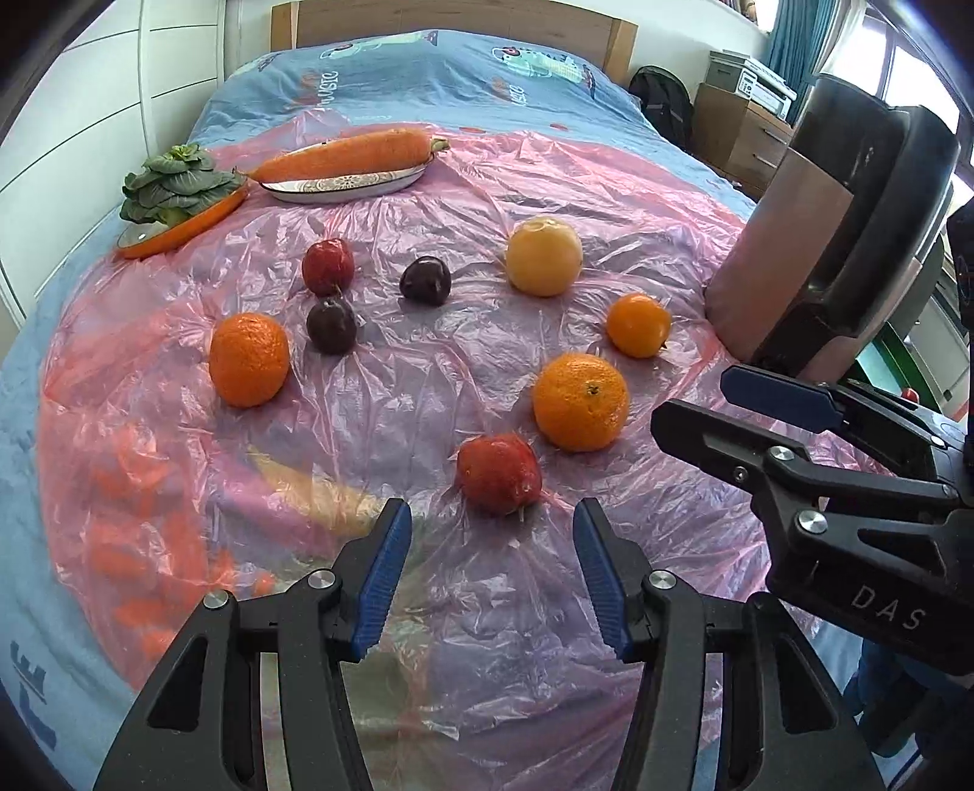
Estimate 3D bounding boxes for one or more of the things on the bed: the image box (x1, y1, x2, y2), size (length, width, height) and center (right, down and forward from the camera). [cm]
orange fruit: [533, 353, 629, 452], [3.9, 3.6, 2.1], [4.0, 0.4, 15.9] cm

